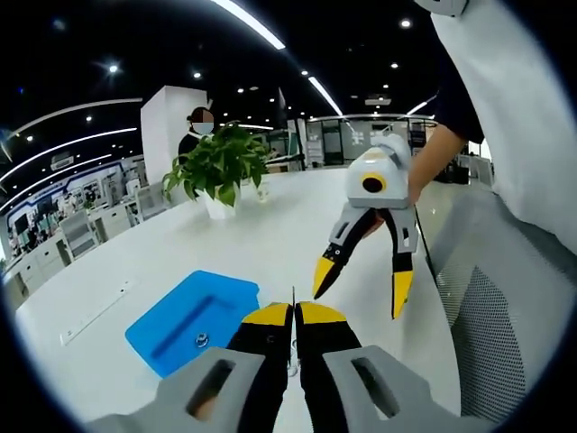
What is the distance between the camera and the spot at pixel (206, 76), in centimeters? 262 cm
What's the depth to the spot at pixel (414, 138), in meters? 4.62 m
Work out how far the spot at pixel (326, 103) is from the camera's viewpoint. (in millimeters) 4751 mm
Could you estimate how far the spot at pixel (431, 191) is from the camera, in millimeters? 3531 mm
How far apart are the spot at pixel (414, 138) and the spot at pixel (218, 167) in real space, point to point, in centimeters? 615 cm
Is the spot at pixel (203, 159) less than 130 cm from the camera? yes
